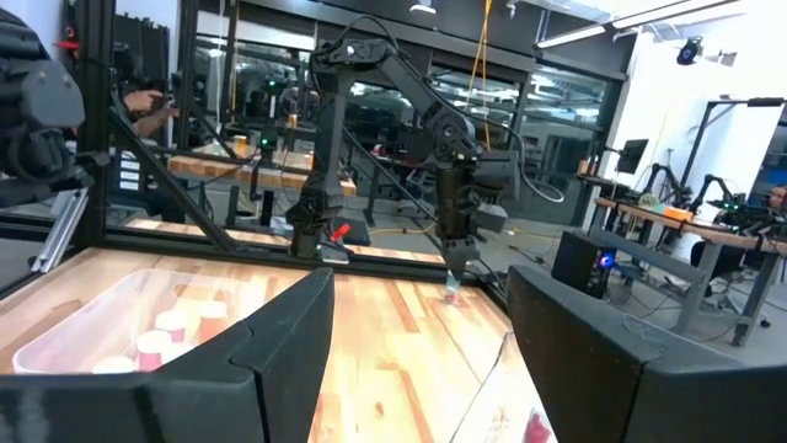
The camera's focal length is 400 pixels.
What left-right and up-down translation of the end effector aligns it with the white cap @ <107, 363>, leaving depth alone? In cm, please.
left by 23.3, then down by 15.8
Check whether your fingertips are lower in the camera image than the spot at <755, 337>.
no
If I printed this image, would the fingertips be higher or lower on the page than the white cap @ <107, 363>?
higher
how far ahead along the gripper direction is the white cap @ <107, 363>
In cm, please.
15.5
